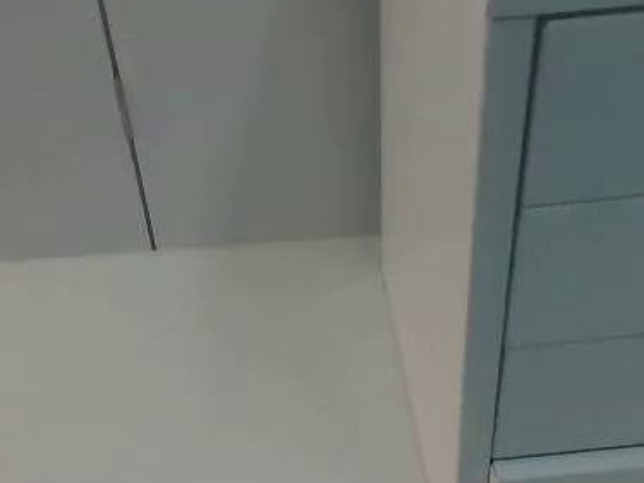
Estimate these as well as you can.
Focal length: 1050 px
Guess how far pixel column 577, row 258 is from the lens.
Roughly 40.1 cm from the viewpoint.

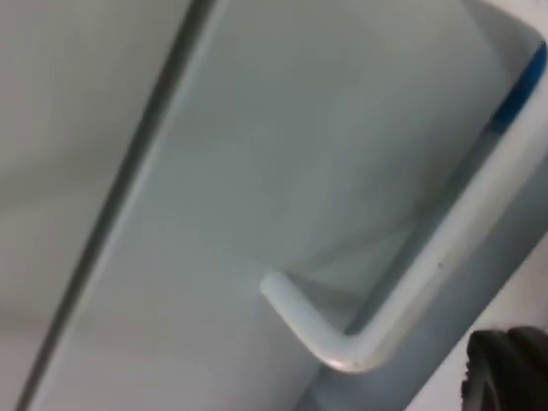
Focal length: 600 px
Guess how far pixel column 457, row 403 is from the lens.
Roughly 21.0 cm from the viewpoint.

